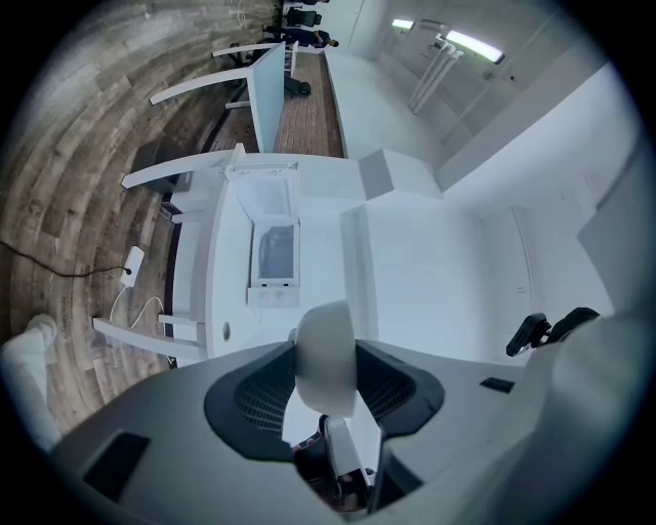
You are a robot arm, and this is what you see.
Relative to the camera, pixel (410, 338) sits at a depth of 890 mm.
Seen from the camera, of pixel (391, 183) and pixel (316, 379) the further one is pixel (391, 183).
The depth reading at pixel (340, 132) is 1253 mm.
